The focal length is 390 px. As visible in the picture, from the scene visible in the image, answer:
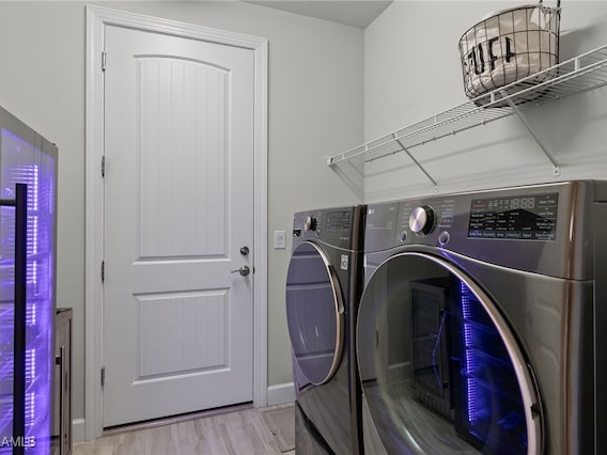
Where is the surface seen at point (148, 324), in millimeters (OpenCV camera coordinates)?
(-873, 543, 2166)

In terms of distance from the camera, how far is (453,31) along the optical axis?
1.85 m

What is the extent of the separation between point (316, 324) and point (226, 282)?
3.10 feet

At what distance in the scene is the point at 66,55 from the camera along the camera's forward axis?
1983 millimetres

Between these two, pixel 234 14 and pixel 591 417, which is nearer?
pixel 591 417

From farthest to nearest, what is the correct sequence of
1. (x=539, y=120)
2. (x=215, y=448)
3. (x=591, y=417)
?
1. (x=215, y=448)
2. (x=539, y=120)
3. (x=591, y=417)

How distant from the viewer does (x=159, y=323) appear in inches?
86.1

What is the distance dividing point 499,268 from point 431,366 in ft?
1.15

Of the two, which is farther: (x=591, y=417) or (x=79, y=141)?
(x=79, y=141)

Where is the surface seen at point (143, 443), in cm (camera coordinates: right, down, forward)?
(-82, 111, 198)

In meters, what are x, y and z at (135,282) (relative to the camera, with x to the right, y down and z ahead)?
(-0.93, 0.31, 2.14)

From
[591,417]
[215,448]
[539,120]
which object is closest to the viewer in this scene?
[591,417]

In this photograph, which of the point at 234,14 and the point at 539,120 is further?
the point at 234,14

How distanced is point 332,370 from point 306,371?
279mm

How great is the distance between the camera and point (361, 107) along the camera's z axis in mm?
2638

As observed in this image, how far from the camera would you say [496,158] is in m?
1.65

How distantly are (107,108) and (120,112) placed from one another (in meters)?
0.06

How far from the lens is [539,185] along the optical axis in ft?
2.34

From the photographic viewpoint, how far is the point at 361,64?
2636mm

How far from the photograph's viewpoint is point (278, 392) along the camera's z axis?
2.42 meters

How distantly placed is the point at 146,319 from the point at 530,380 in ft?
6.48

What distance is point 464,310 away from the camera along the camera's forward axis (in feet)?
2.74

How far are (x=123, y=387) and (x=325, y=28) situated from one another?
2.49 m
